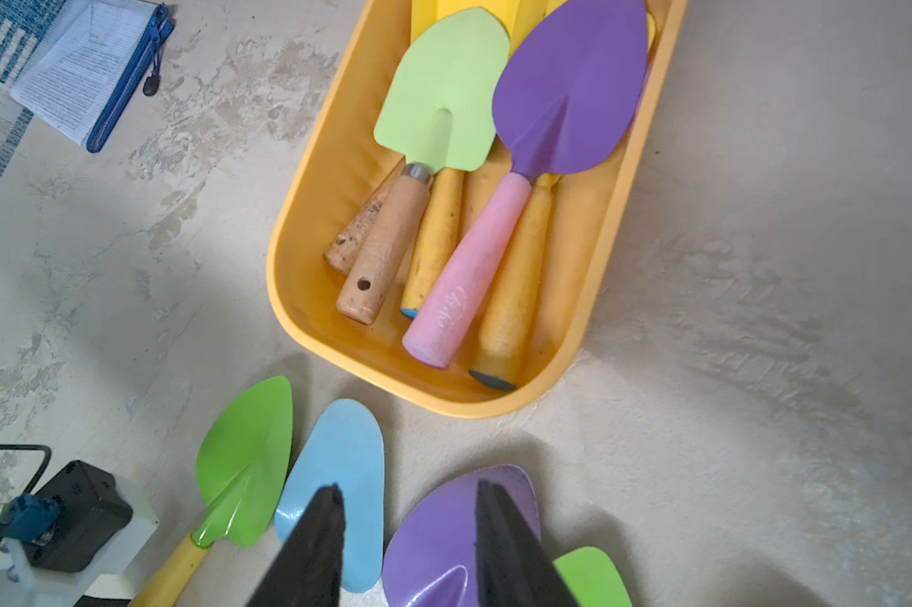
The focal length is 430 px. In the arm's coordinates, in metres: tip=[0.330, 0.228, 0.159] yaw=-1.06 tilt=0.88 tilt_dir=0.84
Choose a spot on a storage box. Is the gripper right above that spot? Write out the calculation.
Storage box: pixel (333, 178)
Going straight down, the gripper lands at: (507, 471)
Gap right in the image ≈ -0.082 m
Gap up in the image ≈ 0.149 m
Image right, in the arm's axes = (cos(yaw), sin(yaw)) = (cos(-1.06), sin(-1.06)) = (0.489, -0.872)
Image up, in the arm's axes = (-sin(yaw), cos(yaw)) = (0.872, 0.489)
Move = gap right · image right + gap up · image up = -0.082 · (0.489, -0.872) + 0.149 · (0.872, 0.489) = (0.090, 0.144) m
Target = tip + move = (0.330, 0.228) + (0.090, 0.144) = (0.420, 0.372) m
Length of the move = √(0.090² + 0.144²) = 0.170 m
Lined up (within 0.02 m)? 0.170 ≥ 0.02, so no
